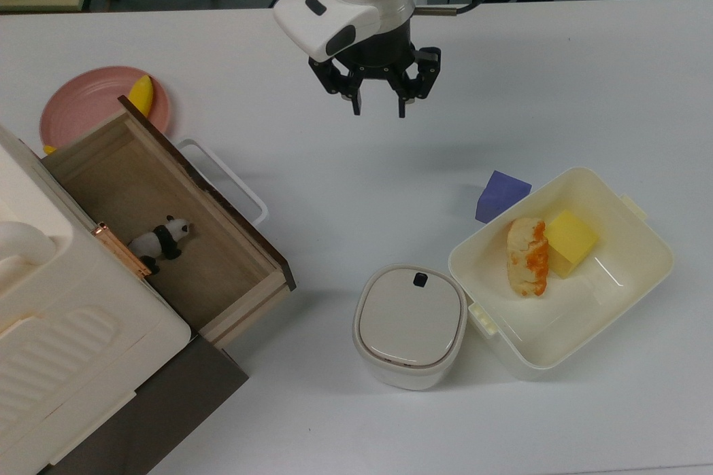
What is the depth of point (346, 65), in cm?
63.7
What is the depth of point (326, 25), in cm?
51.0
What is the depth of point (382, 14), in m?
0.523
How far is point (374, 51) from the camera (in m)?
0.577
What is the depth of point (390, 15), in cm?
52.9
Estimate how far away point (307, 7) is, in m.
0.516
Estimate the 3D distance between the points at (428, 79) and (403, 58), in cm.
4.0
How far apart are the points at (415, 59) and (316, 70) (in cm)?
10.6
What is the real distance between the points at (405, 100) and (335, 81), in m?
0.081
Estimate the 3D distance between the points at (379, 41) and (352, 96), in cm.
13.0
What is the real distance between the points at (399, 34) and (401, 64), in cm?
6.2
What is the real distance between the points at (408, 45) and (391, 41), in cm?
4.0
